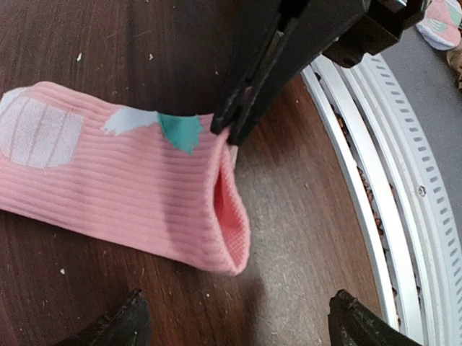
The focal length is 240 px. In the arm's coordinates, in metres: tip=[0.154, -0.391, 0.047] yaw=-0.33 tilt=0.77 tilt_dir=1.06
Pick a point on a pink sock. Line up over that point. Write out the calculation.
Pink sock: at (138, 179)
Where the gripper would land: (227, 293)
Error right in the image: about -0.053 m
Error up in the image: about 0.060 m
Image right, in the arm's axes = (cos(yaw), sin(yaw)) = (cos(-0.33), sin(-0.33)) = (0.946, -0.324)
Image up, in the arm's axes = (-sin(yaw), cos(yaw)) = (0.324, 0.946)
Move = error right * image right + error up * image up = -0.053 * (0.946, -0.324) + 0.060 * (0.324, 0.946) = (-0.031, 0.074) m
Goal = tip + move = (0.154, -0.391) + (-0.031, 0.074) = (0.123, -0.317) m
Length of the move = sqrt((-0.031)^2 + 0.074^2) = 0.080 m
Lined up before moving (within 0.02 m)? 0.080 >= 0.02, so no
